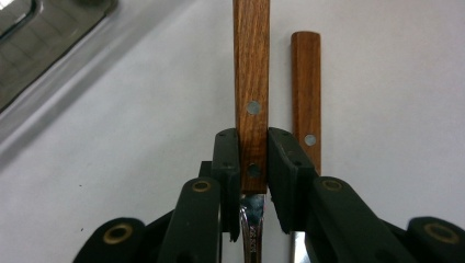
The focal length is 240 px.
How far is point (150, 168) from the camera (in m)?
0.128
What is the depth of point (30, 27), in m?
0.108
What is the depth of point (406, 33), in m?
0.146
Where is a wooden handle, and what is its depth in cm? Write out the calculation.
Location: (250, 57)
Edges: (236, 96), (267, 96)
Size in pixels = 267 - 236 = 31 px
True size ~ 1.1 cm
Distance from the camera = focal length * true size / size in pixels = 240 * 1.1 / 31 = 8.5 cm
